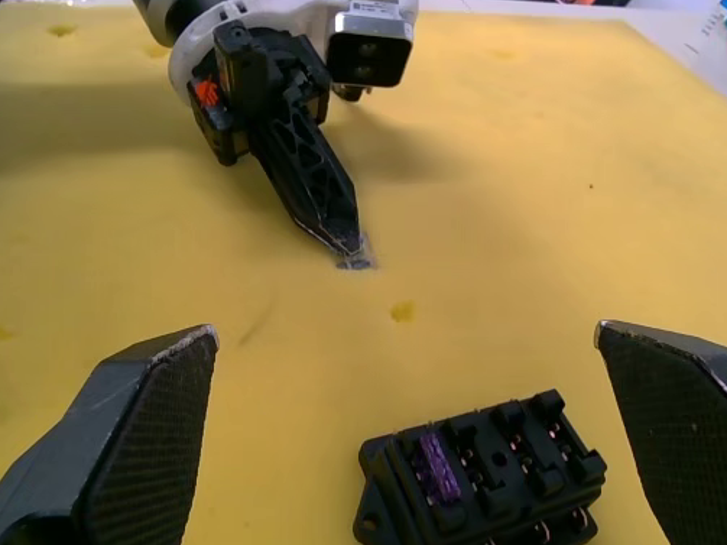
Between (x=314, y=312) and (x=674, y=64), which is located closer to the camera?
(x=314, y=312)

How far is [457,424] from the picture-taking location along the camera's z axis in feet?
0.571

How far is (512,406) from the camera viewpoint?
0.598ft

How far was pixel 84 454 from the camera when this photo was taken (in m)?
0.061

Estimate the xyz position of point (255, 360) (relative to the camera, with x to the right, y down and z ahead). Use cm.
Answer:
(-4.0, 3.3, 21.3)

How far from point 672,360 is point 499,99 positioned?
359 millimetres

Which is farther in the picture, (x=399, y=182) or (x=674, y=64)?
(x=674, y=64)

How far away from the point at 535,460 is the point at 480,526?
0.101 ft

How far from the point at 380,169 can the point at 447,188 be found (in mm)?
38

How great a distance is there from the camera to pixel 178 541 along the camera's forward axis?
0.264ft

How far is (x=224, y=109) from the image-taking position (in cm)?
26.2

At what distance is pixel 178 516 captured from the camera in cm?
8.0

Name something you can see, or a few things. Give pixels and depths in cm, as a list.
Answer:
- greyish-purple fuse (434, 463): 16.1 cm

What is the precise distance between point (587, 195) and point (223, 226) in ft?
0.701

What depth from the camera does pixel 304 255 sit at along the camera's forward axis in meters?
0.257

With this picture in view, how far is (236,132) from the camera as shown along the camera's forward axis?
0.267 m

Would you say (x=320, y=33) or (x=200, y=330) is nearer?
(x=200, y=330)

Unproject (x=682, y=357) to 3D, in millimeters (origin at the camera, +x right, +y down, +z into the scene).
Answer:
(44, 12, 79)
